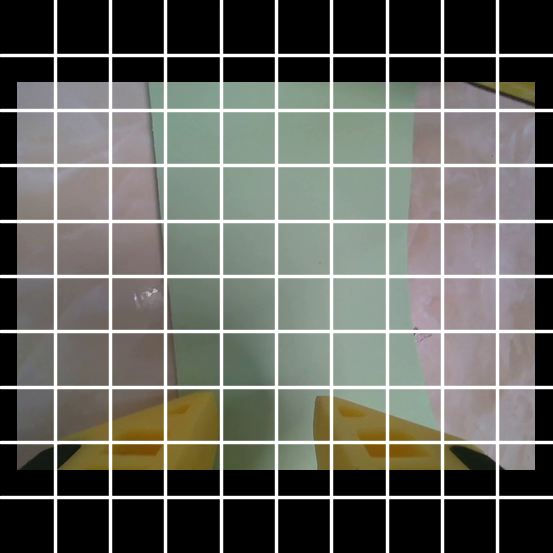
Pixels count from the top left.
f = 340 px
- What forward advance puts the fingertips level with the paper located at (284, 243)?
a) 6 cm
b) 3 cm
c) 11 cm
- b) 3 cm
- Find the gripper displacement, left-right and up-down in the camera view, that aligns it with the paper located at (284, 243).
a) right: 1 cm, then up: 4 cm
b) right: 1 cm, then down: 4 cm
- a) right: 1 cm, then up: 4 cm
